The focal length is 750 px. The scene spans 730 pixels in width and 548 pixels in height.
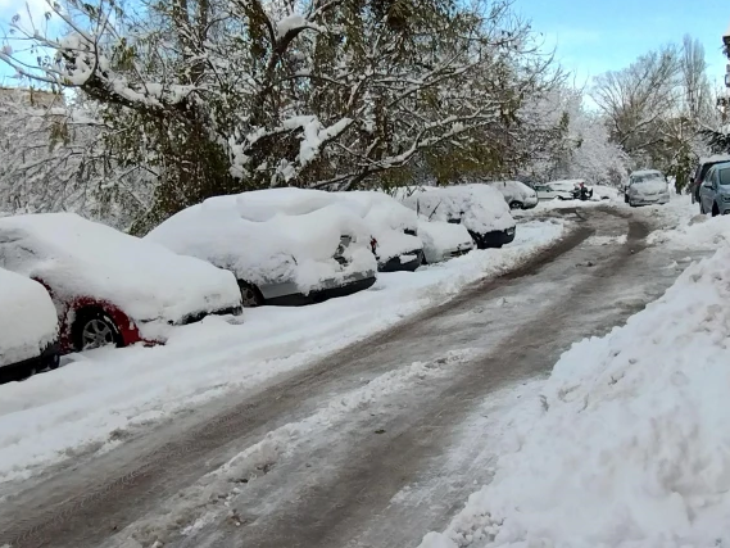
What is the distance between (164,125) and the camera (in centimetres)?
1685

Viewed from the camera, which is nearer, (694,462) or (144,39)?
(694,462)

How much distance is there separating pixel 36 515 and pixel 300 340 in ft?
13.7

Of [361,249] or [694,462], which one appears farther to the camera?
[361,249]

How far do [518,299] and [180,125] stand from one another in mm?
9827

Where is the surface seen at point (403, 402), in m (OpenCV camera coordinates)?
(0.30, 1.00, 5.84)

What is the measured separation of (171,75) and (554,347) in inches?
528

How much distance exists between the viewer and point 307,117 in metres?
17.0

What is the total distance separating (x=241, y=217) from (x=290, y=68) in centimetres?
800

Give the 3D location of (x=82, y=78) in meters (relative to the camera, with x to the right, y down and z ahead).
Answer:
(-5.56, -3.86, 15.35)

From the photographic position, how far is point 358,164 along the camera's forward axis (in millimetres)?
19262

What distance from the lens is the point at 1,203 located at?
70.3 ft

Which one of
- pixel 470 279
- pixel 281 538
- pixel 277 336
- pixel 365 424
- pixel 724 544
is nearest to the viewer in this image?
pixel 724 544

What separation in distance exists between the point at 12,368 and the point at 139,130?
1135 centimetres

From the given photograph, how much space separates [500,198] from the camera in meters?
18.2

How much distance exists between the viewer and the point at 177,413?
19.7 feet

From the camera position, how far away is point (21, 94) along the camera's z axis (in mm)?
27882

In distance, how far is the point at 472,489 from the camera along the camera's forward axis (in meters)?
4.08

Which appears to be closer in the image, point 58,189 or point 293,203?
point 293,203

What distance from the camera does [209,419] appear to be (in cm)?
582

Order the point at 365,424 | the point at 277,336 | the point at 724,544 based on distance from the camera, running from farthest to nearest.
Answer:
1. the point at 277,336
2. the point at 365,424
3. the point at 724,544

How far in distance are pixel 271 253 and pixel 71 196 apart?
13.8 meters

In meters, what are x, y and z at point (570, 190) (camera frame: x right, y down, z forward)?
(10.99, -4.46, 39.61)
